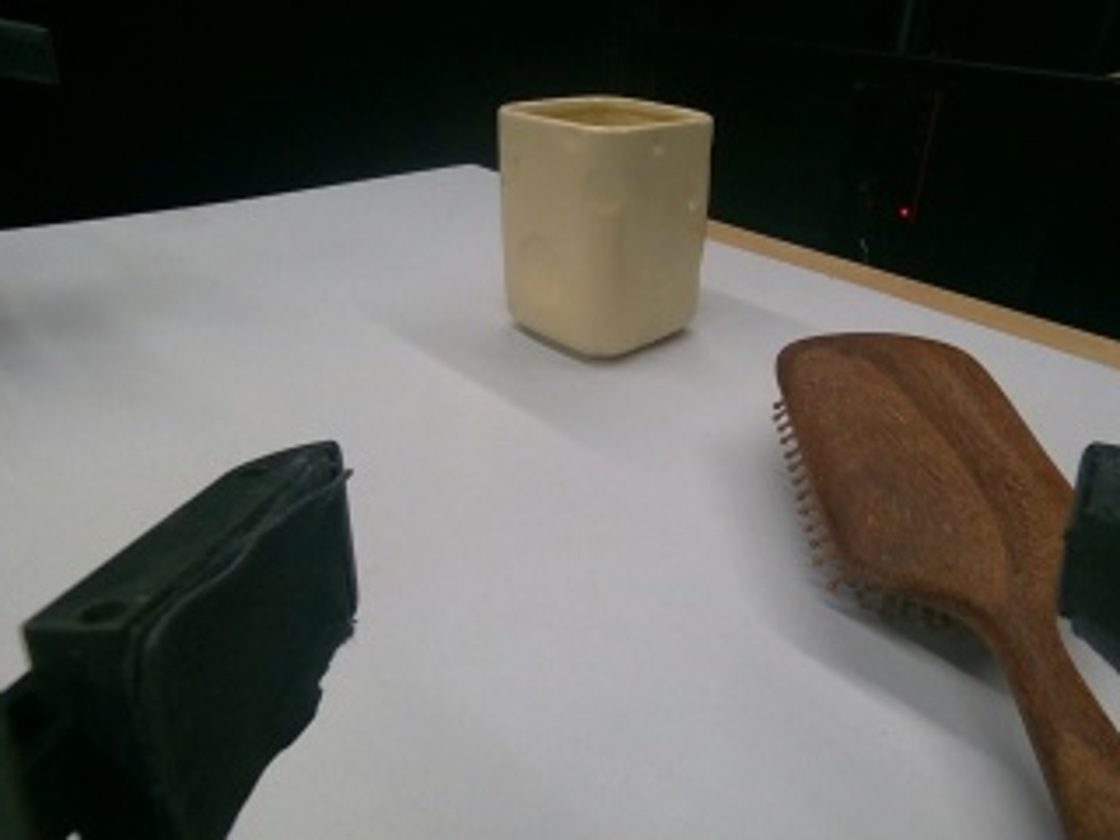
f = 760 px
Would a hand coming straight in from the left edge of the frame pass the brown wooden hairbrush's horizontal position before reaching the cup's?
no
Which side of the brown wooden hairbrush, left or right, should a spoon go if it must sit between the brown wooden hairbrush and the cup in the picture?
left
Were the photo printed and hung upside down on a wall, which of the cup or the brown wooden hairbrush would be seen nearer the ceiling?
the brown wooden hairbrush
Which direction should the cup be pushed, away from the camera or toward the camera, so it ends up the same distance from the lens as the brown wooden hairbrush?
toward the camera
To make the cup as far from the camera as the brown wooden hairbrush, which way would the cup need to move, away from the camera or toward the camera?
toward the camera
